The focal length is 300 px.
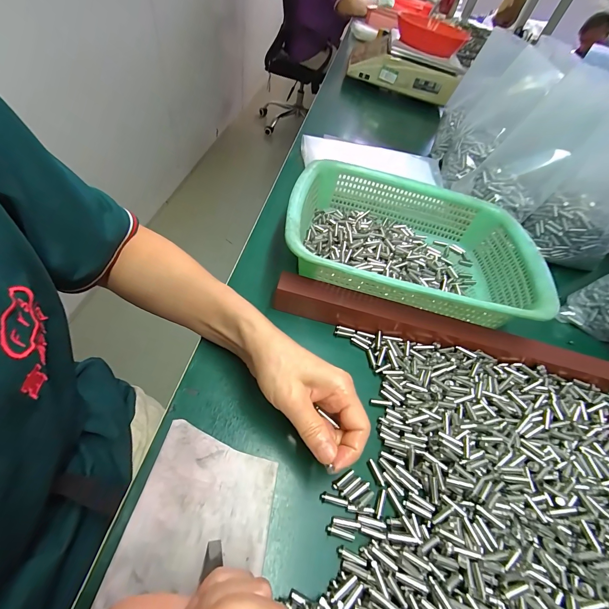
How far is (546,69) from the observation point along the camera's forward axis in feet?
1.618

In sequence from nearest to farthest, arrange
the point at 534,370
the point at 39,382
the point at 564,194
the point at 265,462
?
the point at 39,382, the point at 265,462, the point at 534,370, the point at 564,194

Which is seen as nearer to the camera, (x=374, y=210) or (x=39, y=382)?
(x=39, y=382)

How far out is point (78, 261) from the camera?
0.802 ft

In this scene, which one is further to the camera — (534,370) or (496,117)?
(496,117)

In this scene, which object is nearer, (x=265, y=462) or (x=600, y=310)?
(x=265, y=462)

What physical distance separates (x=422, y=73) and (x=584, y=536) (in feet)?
3.433

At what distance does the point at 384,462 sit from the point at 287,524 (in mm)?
92

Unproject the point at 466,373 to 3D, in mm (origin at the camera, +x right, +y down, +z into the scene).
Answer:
(170, 72, 312)

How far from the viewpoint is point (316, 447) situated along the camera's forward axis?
0.206m

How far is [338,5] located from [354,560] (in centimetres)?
243.3

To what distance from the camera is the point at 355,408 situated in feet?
0.712

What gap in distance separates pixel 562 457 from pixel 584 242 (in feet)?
1.146

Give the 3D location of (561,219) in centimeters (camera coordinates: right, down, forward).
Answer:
(38.9, -12.8, 45.2)

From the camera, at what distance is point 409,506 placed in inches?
9.25

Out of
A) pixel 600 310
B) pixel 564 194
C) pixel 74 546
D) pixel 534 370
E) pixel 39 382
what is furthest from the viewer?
pixel 564 194

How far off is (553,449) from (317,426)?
236mm

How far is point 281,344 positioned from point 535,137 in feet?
1.635

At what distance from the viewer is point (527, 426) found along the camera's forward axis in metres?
0.287

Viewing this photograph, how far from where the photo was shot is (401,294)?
0.314 meters

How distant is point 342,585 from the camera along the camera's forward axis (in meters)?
0.194

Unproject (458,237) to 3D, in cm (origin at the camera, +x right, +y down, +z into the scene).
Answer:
(23.6, -10.2, 45.7)

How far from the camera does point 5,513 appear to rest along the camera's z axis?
18.3 cm
